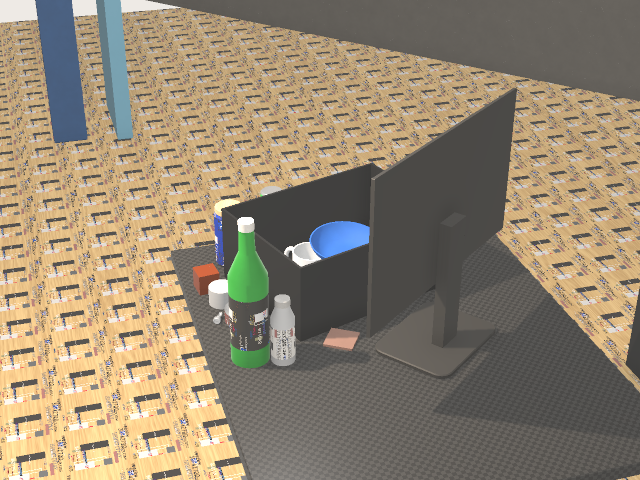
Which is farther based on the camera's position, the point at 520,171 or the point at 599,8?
the point at 599,8

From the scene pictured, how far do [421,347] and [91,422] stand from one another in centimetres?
136.7

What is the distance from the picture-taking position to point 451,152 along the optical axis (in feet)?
6.20

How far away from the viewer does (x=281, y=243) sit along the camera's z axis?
2.35 m

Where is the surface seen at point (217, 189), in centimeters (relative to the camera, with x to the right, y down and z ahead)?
(-42.8, -21.1, 438.1)

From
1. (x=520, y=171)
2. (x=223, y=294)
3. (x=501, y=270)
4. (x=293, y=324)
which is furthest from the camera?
(x=520, y=171)

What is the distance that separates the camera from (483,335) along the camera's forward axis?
2.09 meters

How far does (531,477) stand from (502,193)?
24.72 inches

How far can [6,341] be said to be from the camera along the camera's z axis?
341.8 cm

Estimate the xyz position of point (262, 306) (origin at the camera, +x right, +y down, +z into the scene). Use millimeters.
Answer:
(-107, 124, 1956)

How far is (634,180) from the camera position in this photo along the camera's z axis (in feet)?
14.66

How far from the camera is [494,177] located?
6.830ft

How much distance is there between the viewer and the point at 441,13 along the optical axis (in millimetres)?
5638

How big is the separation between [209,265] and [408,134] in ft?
9.06

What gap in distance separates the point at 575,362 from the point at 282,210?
2.331 feet

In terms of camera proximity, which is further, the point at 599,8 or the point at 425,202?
the point at 599,8

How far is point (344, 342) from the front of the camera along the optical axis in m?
2.08
